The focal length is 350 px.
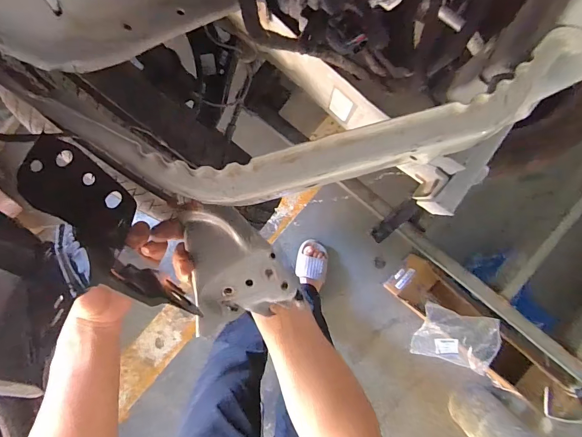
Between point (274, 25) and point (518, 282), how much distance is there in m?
1.006

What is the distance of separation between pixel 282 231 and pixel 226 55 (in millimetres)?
623

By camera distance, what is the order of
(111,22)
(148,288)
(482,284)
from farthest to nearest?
(482,284) → (111,22) → (148,288)

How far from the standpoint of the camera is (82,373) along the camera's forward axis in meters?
0.340

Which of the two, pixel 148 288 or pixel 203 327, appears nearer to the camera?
pixel 148 288

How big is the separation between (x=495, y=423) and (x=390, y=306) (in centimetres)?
44.2

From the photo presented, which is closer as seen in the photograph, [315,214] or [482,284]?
[482,284]

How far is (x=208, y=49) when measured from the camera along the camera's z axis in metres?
0.722

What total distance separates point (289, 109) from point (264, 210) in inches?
24.82

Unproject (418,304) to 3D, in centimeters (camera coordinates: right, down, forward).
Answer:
(40.7, 27.4, 113.0)

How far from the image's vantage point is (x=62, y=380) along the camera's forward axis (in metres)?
0.341

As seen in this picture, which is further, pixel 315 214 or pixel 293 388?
pixel 315 214

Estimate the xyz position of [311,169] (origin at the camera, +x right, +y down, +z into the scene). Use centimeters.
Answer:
(1.5, -3.5, 25.1)

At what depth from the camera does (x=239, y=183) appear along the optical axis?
24.0 centimetres

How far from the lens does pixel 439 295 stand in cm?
112.8

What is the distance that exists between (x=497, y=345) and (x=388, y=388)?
397 mm

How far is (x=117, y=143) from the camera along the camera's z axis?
232mm

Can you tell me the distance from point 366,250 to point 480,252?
14.33 inches

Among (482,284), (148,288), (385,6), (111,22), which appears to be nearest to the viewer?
(148,288)

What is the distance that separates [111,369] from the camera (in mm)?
358

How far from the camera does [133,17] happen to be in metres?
0.284

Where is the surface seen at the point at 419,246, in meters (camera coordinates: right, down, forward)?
(0.365, 0.080, 1.002)

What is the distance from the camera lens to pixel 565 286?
3.907ft
